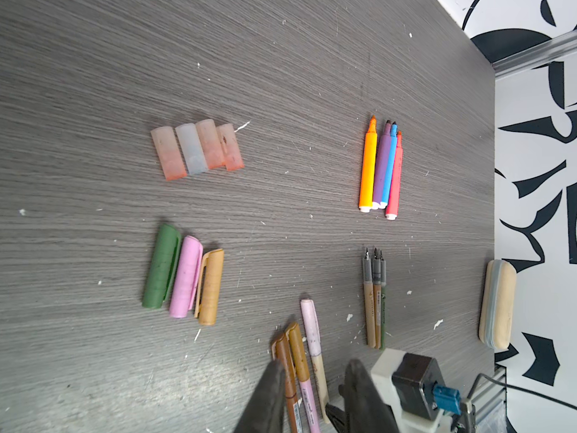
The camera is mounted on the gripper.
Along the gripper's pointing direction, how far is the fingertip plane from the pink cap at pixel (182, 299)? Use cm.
Around 10.5 cm.
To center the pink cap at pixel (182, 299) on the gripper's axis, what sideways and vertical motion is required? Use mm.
Left by 98 mm, down by 60 mm.
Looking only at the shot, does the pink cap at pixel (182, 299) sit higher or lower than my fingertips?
Higher.
